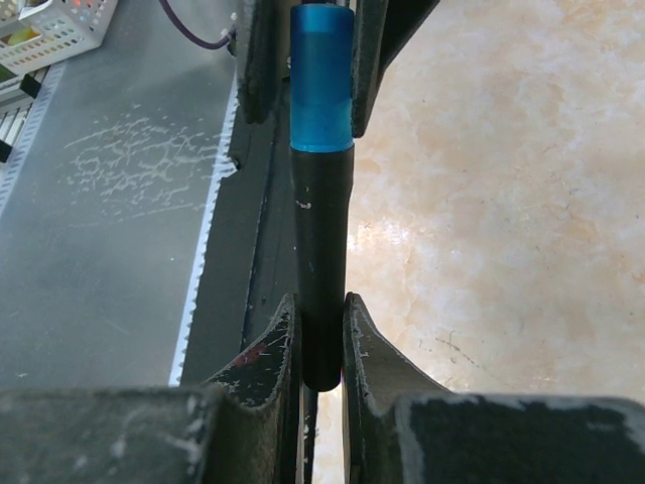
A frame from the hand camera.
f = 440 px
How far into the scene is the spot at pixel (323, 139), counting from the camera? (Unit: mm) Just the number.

102

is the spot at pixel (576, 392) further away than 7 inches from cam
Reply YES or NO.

YES.

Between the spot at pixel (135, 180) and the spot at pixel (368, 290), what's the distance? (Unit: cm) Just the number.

31

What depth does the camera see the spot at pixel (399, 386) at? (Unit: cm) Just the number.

8

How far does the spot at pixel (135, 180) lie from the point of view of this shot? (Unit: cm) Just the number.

49

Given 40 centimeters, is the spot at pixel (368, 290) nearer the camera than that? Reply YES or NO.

YES.

